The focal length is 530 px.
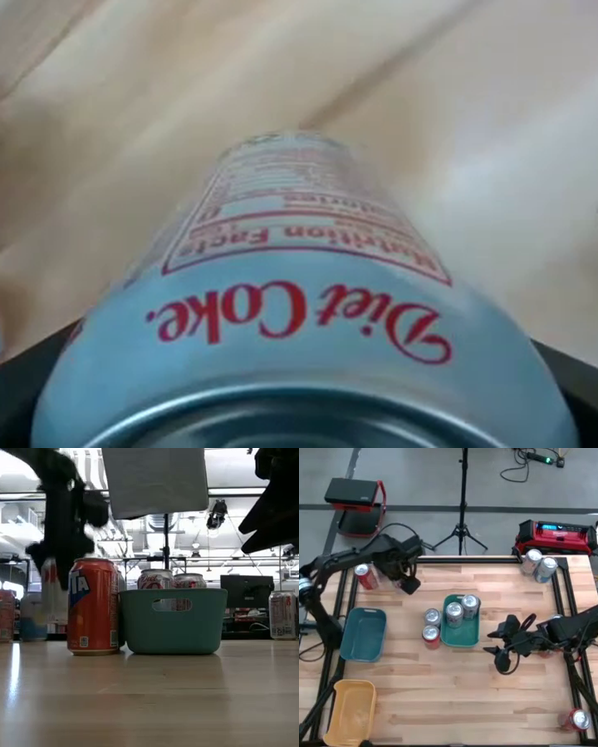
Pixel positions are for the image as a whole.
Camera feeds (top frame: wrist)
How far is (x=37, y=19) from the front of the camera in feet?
0.637

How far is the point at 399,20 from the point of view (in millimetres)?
198

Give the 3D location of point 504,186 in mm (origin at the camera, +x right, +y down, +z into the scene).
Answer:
(78, -14, 214)

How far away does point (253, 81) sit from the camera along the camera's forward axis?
0.202 metres

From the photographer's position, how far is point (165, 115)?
205mm

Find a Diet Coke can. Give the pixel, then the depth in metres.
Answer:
(303,349), 0.055 metres

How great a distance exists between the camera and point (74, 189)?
21.2cm

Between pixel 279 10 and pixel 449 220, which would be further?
pixel 449 220

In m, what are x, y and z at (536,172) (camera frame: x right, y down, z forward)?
(0.088, -0.019, 0.213)

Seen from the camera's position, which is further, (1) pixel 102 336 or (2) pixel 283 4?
(2) pixel 283 4

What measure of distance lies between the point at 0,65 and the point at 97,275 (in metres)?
0.094

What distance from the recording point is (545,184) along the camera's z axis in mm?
214

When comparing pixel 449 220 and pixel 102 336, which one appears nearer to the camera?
pixel 102 336

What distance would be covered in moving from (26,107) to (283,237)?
7.01 inches

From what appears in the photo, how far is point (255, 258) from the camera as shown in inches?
2.55

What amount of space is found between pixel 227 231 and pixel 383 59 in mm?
148

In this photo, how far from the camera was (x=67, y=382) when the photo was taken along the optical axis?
0.060 meters

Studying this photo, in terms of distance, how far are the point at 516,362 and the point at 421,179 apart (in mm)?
153
